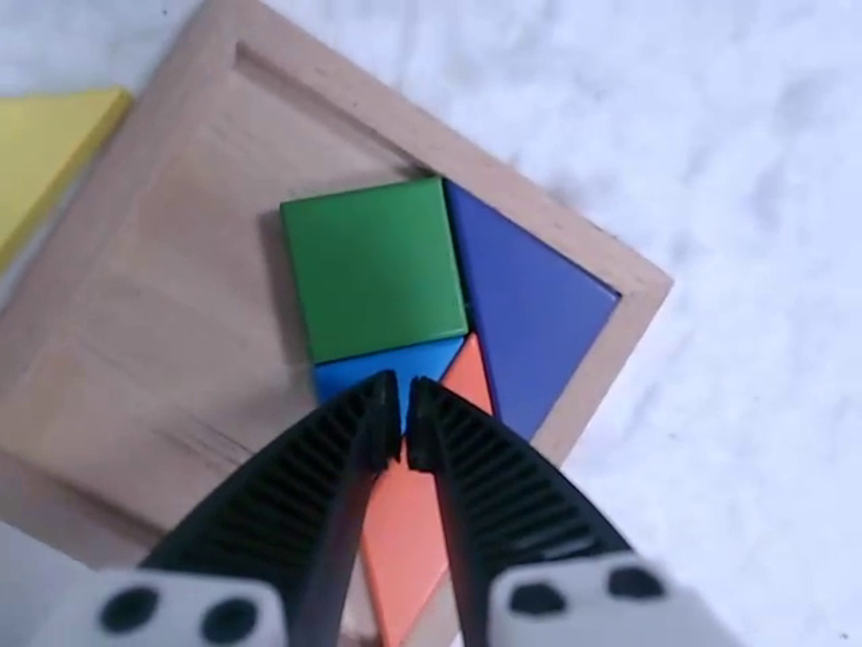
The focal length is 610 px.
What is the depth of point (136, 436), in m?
0.136
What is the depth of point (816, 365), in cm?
15.1
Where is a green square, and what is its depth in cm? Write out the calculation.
Pixel: (375, 270)
Edge pixels: (360, 192), (391, 349)
Size in the image = sqrt((391 - 360)^2 + (349 - 192)^2) = 160 px
Physical size: about 3.5 cm
Depth = focal length * physical size / size in the image = 610 * 3.5 / 160 = 13.3 cm
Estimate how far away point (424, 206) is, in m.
0.133
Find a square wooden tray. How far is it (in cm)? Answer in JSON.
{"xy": [338, 95], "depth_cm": 13.4}
